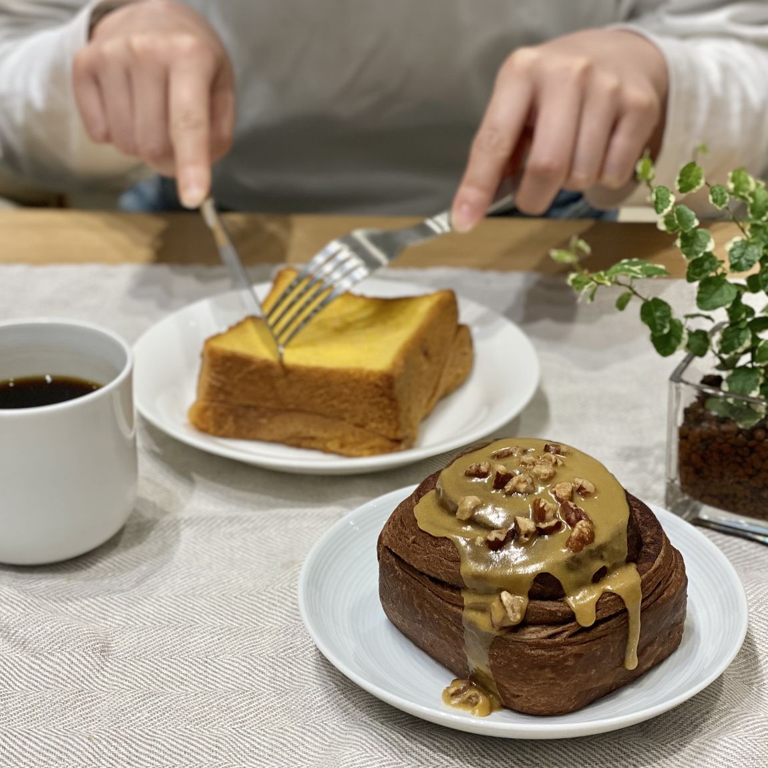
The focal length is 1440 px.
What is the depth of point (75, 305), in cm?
80.2
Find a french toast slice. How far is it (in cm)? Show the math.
Pixel: (336, 375)
Edges: (194, 403), (470, 348)
Span in the image = sqrt((470 - 194)^2 + (403 - 348)^2) = 281 px
Real span: about 13.2 cm
Depth = focal length * real span / span in the image = 1440 * 13.2 / 281 = 67.6 cm
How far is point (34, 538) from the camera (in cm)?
57.6
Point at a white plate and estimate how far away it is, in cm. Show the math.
Pixel: (425, 680)
Edges: (302, 615), (735, 652)
Span in the image = sqrt((735 - 302)^2 + (652 - 615)^2) = 435 px
Real span: about 16.0 cm
Depth = focal length * real span / span in the image = 1440 * 16.0 / 435 = 53.0 cm
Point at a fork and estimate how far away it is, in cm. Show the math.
Pixel: (350, 269)
Edges: (265, 317), (509, 193)
Span in the image = sqrt((509 - 265)^2 + (317 - 193)^2) = 274 px
Real span: about 13.8 cm
Depth = focal length * real span / span in the image = 1440 * 13.8 / 274 = 72.5 cm
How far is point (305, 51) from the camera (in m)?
0.93
